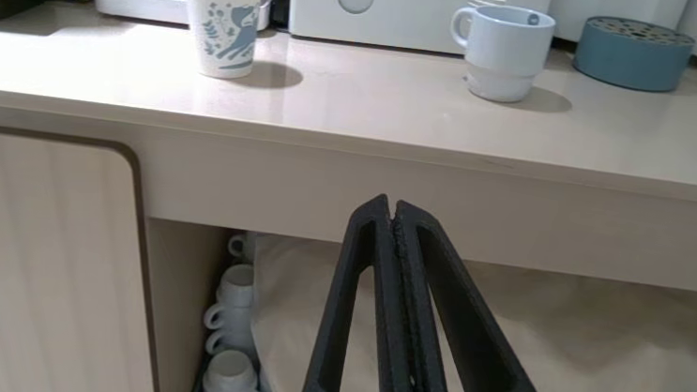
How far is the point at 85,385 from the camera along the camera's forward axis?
635 mm

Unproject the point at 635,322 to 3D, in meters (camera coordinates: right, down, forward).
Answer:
(0.359, 0.158, 0.758)

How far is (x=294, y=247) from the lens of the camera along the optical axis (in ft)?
2.667

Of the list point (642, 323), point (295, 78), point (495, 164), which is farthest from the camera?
point (642, 323)

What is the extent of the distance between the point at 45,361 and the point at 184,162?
0.292m

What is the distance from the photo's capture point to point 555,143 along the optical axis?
521 millimetres

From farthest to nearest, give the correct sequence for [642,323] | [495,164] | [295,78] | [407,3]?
[642,323]
[407,3]
[295,78]
[495,164]

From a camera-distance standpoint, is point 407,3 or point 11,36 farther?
point 407,3

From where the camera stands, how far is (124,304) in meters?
0.574

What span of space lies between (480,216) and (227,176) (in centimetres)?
21.3

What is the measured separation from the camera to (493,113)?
562 millimetres

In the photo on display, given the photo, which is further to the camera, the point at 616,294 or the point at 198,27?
the point at 616,294

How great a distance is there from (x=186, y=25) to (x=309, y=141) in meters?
0.285

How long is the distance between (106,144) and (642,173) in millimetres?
426

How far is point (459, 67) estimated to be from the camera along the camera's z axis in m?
0.669

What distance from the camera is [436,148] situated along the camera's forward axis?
0.482m

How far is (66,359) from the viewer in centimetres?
61.7

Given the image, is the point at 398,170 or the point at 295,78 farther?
the point at 295,78

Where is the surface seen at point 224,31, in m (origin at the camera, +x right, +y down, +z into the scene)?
(-0.105, -0.139, 0.531)

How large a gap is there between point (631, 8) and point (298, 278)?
0.519 m

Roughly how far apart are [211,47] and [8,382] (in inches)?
16.82

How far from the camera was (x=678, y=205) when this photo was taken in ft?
1.618

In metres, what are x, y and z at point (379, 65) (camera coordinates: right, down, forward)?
(0.031, -0.134, 0.643)
